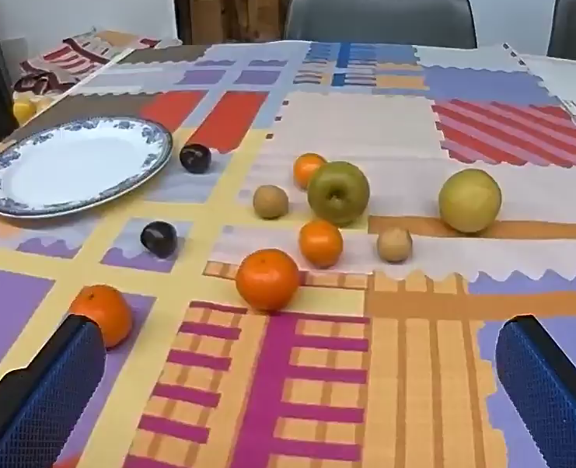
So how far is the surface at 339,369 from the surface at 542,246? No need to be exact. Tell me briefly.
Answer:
roughly 199 mm
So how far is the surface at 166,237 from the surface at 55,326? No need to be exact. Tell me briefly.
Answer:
roughly 107 mm
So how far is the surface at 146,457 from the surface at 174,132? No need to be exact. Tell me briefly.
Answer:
roughly 395 mm
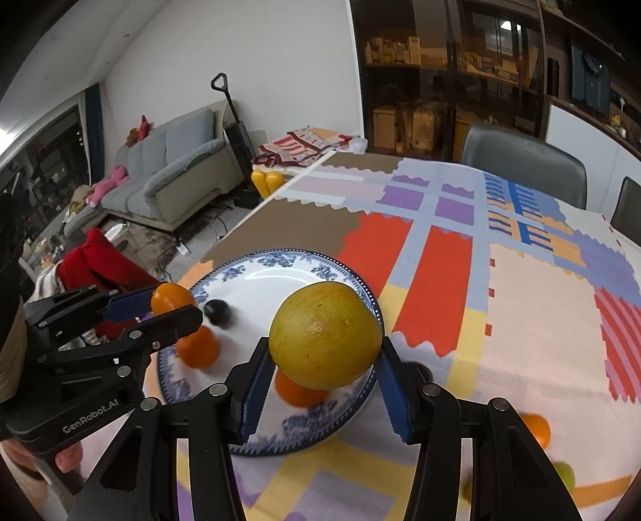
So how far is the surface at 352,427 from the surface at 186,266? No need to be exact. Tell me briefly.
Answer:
roughly 1655 mm
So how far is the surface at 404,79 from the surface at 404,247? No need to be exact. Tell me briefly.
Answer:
roughly 1097 mm
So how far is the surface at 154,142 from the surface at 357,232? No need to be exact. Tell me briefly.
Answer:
roughly 2916 mm
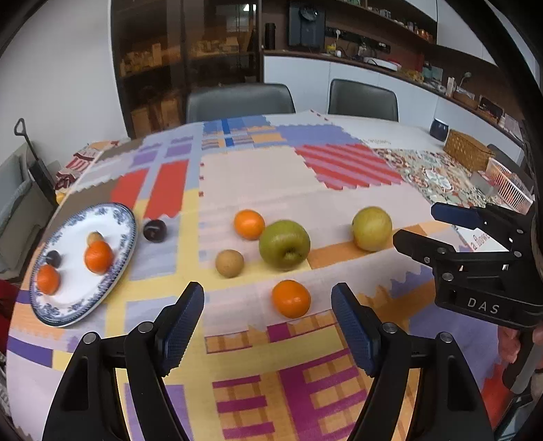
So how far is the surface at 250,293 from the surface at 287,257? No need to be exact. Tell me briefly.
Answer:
roughly 49 mm
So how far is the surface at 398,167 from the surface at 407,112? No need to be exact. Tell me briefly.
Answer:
roughly 1378 mm
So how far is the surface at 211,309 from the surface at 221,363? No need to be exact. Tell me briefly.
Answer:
roughly 52 mm
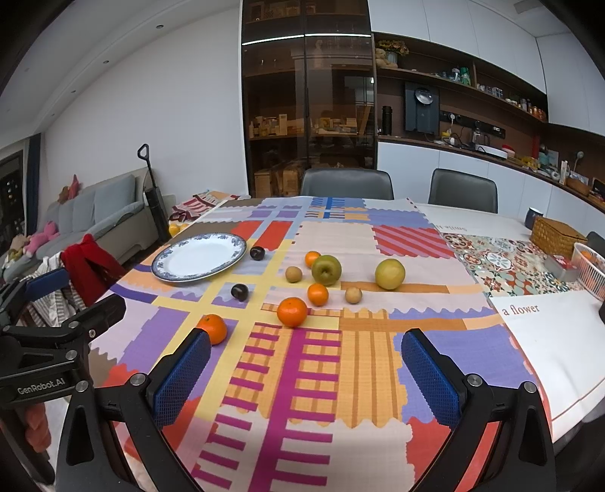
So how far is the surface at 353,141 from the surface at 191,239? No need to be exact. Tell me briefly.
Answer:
roughly 1218 mm
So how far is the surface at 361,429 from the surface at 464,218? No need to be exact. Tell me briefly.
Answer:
roughly 789 mm
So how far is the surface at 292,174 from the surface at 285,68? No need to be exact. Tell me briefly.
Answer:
roughly 760 mm
